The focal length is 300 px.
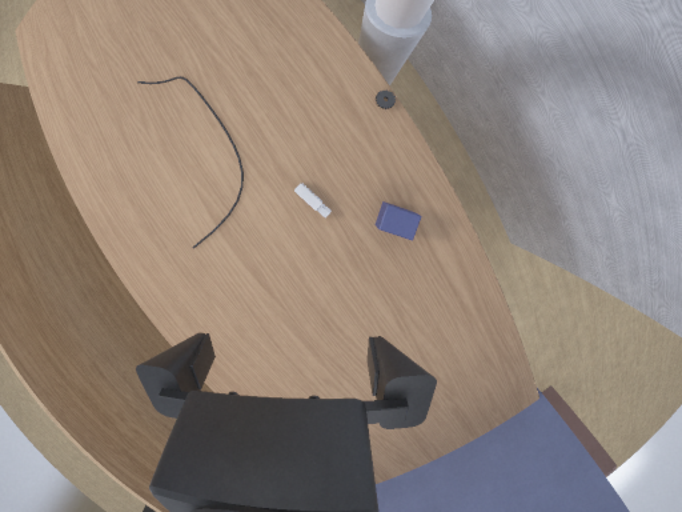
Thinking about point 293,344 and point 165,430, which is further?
point 165,430

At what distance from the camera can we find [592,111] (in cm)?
36.8

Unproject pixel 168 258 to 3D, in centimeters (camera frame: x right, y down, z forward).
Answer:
(-25.9, 0.3, 40.4)

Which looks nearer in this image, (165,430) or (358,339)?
(358,339)

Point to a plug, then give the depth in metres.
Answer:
(312, 199), 0.372 metres

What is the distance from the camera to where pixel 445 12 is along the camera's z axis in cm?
55.2

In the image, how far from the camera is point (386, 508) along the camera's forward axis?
1.579 feet

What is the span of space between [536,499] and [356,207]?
0.58 m

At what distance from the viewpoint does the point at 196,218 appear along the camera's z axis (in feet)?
1.28

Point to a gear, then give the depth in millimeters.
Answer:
(382, 102), 346 millimeters

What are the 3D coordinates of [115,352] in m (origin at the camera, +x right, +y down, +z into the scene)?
(-0.460, 0.197, 0.475)

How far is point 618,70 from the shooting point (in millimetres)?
255

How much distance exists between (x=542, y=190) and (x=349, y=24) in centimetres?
88.0

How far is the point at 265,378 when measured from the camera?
462 millimetres

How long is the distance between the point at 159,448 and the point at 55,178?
671 mm

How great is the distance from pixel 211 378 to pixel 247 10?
583 millimetres

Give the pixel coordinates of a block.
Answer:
(397,220)

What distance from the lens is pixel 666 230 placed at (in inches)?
12.27

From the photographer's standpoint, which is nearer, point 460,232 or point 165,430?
point 460,232

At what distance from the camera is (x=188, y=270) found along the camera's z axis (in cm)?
41.0
